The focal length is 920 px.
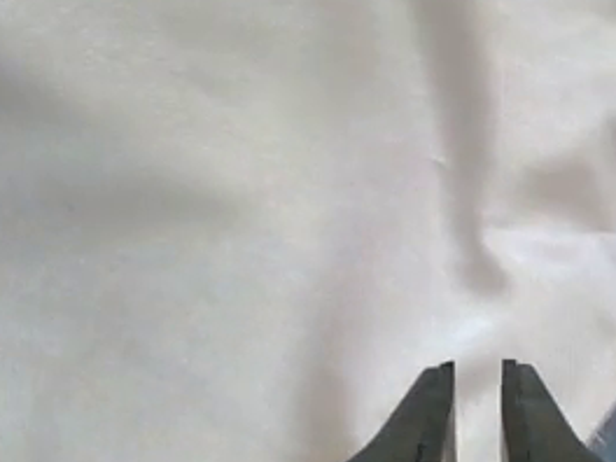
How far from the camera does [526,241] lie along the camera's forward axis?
0.231 meters

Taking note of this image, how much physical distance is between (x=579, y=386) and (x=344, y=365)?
0.230 ft

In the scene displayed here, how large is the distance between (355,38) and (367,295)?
2.43 inches

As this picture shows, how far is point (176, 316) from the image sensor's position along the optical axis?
21.7 centimetres

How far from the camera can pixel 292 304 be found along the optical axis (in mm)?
223

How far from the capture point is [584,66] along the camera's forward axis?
0.722ft

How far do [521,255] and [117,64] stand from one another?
0.107 meters

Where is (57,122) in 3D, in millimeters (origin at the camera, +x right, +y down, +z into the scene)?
(-50, -22, 199)

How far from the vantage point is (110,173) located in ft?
0.671

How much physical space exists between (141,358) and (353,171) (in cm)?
6.5

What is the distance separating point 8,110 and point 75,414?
7.0 centimetres

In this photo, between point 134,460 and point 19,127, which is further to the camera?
point 134,460

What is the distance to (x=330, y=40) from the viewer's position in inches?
8.09

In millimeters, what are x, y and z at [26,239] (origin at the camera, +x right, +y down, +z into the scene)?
(-57, 2, 205)

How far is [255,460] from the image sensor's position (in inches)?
9.17

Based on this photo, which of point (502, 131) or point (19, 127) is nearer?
point (19, 127)

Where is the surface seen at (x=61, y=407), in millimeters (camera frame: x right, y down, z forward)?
(-54, 40, 218)

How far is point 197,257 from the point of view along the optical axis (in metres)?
0.214

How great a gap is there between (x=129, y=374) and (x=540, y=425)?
129 millimetres

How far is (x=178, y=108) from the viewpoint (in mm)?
203
